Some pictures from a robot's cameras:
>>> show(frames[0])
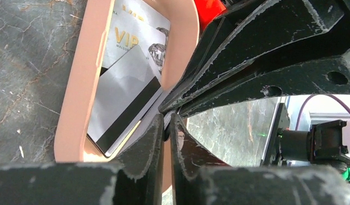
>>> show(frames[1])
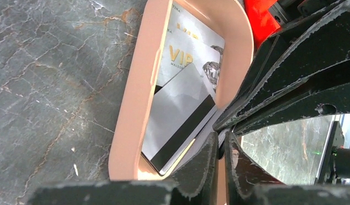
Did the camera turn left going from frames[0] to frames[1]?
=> yes
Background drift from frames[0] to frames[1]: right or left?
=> right
